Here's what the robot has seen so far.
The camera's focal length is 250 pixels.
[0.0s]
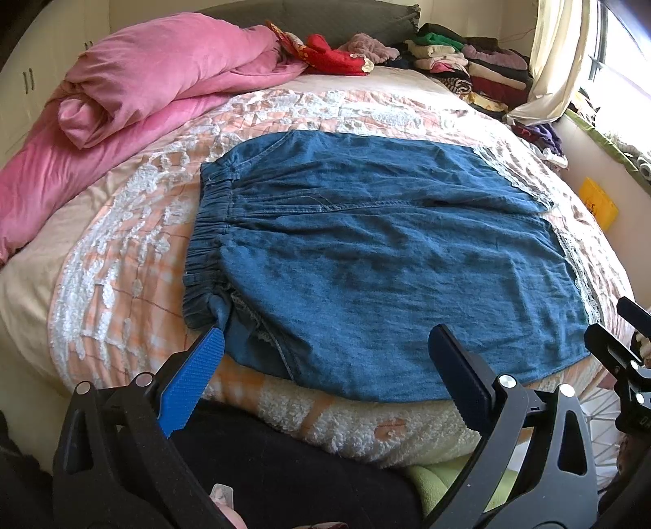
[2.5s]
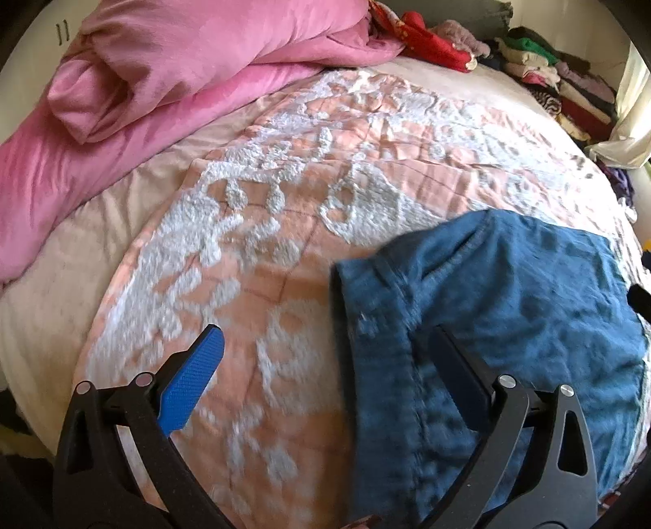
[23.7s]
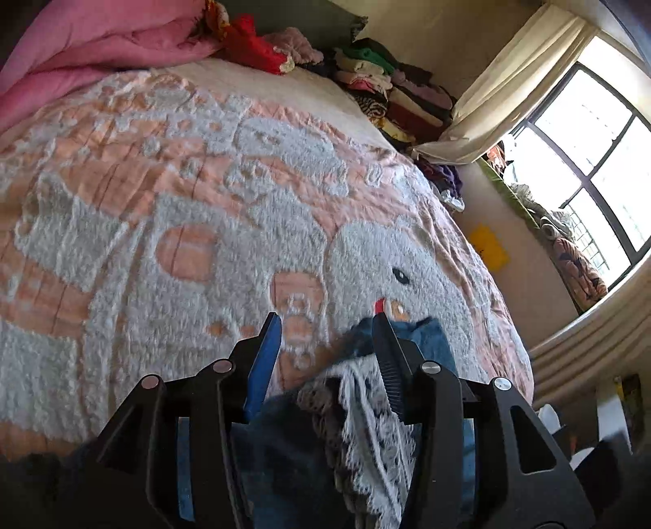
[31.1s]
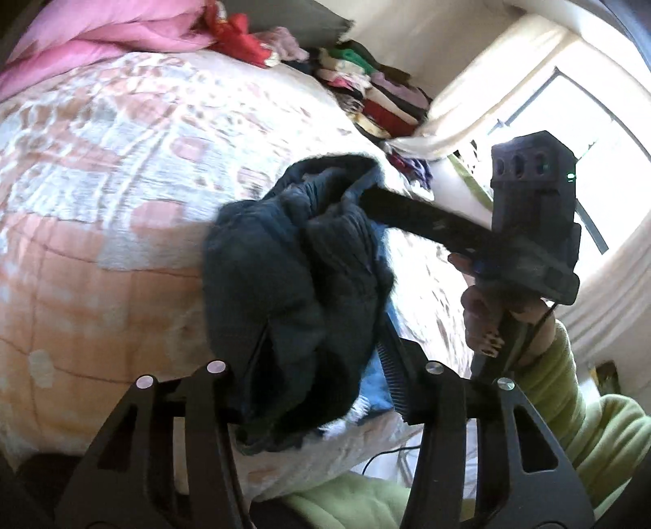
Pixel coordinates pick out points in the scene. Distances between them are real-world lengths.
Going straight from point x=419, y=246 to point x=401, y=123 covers 164 centimeters.
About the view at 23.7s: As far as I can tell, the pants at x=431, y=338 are 22 centimeters from the camera.
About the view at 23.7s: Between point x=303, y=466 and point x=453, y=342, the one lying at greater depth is point x=453, y=342.
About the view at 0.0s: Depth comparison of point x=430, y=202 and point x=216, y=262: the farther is point x=430, y=202.
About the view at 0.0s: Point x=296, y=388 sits 16 centimeters from the camera.
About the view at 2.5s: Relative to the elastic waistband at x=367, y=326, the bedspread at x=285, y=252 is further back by 5 centimeters.
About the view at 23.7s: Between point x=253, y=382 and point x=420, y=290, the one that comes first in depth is point x=253, y=382.
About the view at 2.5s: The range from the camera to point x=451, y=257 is 15 centimeters.
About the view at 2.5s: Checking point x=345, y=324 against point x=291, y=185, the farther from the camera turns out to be point x=291, y=185.
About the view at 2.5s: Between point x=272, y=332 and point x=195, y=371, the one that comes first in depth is point x=195, y=371.
